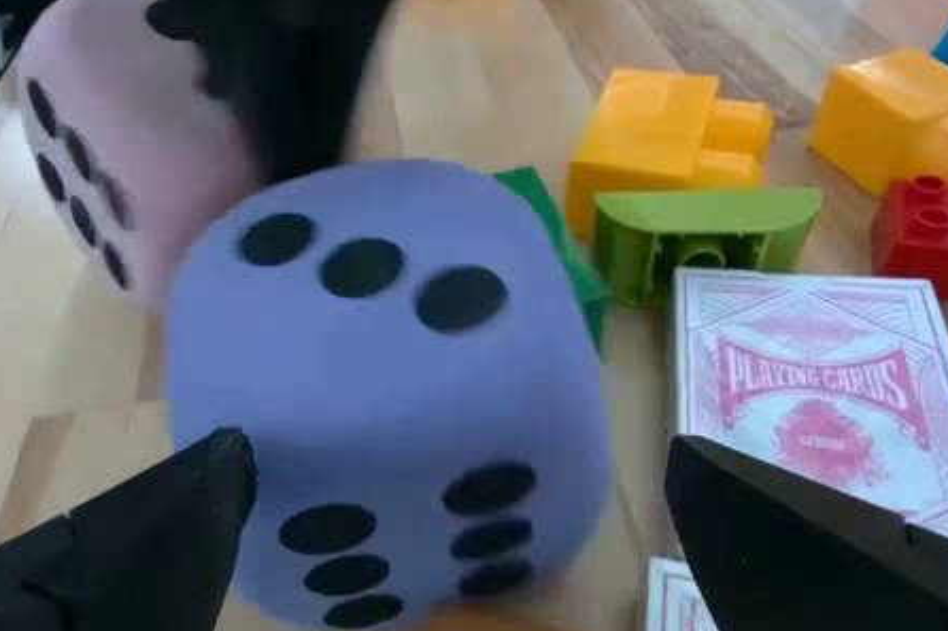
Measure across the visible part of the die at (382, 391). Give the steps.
Real size: about 9.5 cm
Endpoints: (315, 175), (448, 599)
Apparent size = sqrt((448 - 315)^2 + (599 - 175)^2) = 444 px
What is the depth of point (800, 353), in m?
0.178
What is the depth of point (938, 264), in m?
0.198
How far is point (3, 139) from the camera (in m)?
0.359
